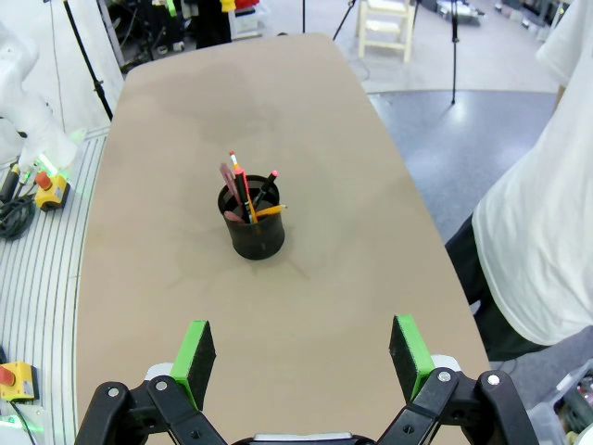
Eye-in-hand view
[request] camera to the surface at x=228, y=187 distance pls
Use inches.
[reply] 17.7 in
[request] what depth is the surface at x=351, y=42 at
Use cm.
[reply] 268.1 cm
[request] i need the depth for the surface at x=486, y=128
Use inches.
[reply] 81.2 in
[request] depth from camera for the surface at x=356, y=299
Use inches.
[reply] 18.2 in
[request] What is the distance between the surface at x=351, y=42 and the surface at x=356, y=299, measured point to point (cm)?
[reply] 288.1 cm
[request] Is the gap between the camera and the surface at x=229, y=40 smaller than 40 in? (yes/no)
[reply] No
